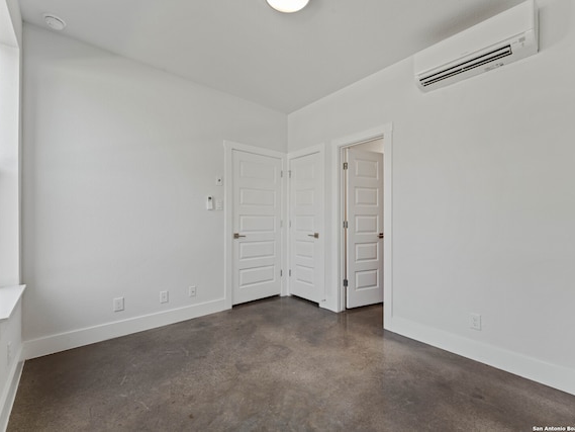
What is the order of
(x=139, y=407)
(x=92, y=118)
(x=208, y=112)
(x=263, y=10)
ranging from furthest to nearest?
(x=208, y=112)
(x=92, y=118)
(x=263, y=10)
(x=139, y=407)

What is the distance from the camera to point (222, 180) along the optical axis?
352cm

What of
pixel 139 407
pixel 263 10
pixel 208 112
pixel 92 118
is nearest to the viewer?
pixel 139 407

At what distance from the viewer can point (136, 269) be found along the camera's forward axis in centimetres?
290

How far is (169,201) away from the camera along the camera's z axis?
3110 millimetres

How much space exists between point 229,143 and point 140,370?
259cm

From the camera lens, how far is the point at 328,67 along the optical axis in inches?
115

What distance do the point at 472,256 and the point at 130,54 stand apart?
3717mm

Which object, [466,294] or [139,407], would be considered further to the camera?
[466,294]

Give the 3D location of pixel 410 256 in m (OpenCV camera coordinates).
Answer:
(1.24, 0.41, 2.71)

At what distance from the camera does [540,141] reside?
1.94 meters

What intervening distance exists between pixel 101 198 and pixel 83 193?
5.7 inches

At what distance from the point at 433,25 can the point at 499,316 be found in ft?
7.93

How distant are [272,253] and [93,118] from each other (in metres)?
2.58

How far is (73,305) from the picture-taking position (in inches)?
101

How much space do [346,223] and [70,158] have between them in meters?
2.94

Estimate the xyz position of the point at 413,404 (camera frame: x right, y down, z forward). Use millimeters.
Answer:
(813, 1206, 1738)

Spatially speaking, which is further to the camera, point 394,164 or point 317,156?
point 317,156

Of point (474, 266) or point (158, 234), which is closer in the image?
point (474, 266)

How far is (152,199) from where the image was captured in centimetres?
300

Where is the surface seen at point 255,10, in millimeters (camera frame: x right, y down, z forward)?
(-246, -1584, 2135)

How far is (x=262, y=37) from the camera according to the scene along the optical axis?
8.07 feet

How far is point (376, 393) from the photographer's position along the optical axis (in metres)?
1.85
